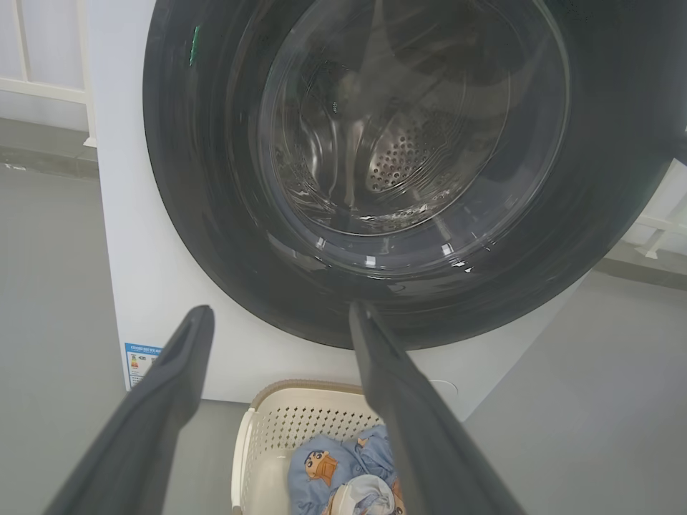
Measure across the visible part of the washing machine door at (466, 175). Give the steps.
Physical size ≈ 48.2 cm
Edges: (154, 175), (664, 175)
Size in the image = 664 - 154 = 510 px
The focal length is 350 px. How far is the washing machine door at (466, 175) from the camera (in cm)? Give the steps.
Depth = focal length × physical size / size in the image = 350 × 48.2 / 510 = 33.1 cm
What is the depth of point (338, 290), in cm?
42.2
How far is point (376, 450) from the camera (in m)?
0.50
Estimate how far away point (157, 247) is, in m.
0.41
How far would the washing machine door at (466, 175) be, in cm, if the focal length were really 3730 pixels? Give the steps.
Depth = focal length × physical size / size in the image = 3730 × 48.2 / 510 = 352.5 cm
